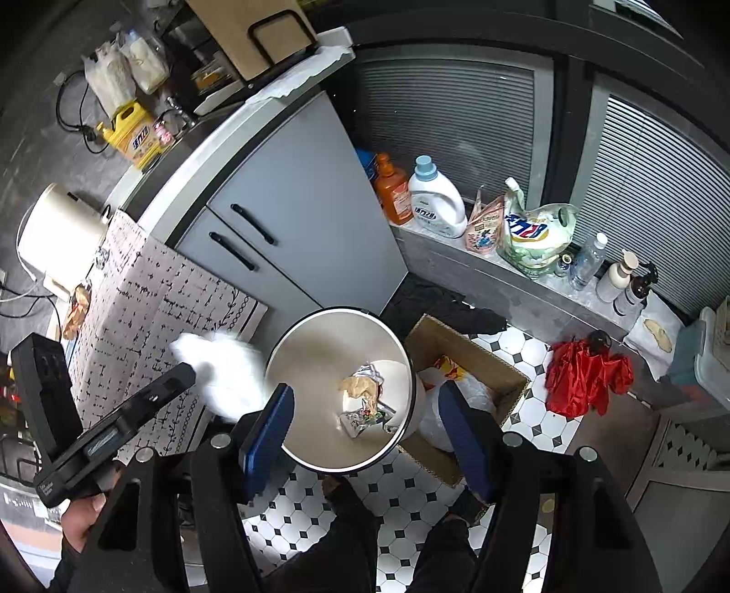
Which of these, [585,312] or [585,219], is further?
[585,312]

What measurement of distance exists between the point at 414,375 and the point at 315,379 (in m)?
0.234

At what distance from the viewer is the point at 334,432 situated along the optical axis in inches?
20.14

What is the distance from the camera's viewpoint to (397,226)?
2.766 feet

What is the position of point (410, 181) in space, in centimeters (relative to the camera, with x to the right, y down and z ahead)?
(11.8, -33.7, 65.9)

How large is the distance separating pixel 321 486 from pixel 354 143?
1.241m

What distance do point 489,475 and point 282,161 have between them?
541 mm

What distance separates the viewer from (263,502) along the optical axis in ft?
3.177

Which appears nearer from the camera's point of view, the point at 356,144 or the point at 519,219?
the point at 519,219

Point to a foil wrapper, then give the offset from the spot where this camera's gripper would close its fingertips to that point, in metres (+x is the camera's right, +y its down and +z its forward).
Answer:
[365, 418], offset (0.001, 0.176, 0.411)

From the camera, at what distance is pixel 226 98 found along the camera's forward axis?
358 mm

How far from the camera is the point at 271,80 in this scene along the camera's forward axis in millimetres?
387

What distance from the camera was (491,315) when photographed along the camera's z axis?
96.8 centimetres

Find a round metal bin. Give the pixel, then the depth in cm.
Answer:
(292, 338), 43.7 cm

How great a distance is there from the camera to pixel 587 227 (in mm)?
487

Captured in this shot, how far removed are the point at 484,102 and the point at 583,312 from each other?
0.573m

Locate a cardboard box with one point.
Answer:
(484, 361)

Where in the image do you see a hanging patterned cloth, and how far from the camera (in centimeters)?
(151, 310), 35.5 centimeters

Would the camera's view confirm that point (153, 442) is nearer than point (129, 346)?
No

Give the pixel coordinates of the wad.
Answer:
[224, 374]

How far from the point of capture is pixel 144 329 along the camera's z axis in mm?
353

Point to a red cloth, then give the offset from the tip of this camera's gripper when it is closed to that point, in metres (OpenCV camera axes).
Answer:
(589, 379), offset (0.679, 0.165, 0.503)

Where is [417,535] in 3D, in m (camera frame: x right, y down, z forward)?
(0.194, 0.819, 0.778)
